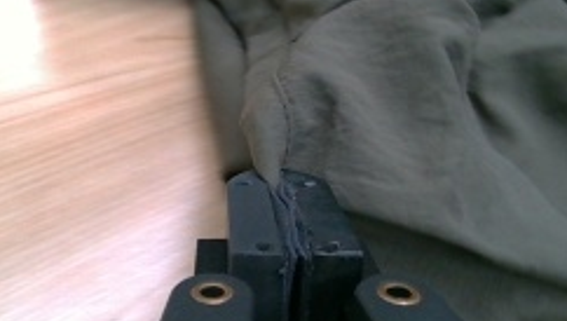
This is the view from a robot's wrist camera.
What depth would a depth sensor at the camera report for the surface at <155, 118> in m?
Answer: Approx. 0.203 meters.
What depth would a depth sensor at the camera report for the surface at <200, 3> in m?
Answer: Approx. 0.238 meters.
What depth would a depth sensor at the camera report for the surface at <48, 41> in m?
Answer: Approx. 0.207 meters.
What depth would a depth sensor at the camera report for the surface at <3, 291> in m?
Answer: Approx. 0.150 meters.
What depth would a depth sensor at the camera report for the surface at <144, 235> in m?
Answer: Approx. 0.175 meters.
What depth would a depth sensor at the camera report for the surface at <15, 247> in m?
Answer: Approx. 0.158 meters.
